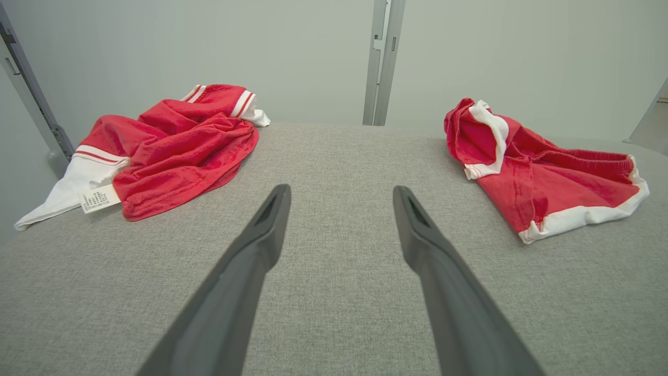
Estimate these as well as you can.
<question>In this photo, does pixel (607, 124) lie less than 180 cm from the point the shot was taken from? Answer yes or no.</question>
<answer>yes</answer>
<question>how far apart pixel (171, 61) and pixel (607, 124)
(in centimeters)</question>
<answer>146.5 cm</answer>
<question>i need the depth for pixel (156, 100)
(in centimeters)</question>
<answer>75.0 cm</answer>
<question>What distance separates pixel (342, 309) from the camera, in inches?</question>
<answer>7.6 in</answer>
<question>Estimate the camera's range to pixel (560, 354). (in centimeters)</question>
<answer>17.3 cm</answer>
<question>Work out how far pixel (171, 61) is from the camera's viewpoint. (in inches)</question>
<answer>27.3 in</answer>
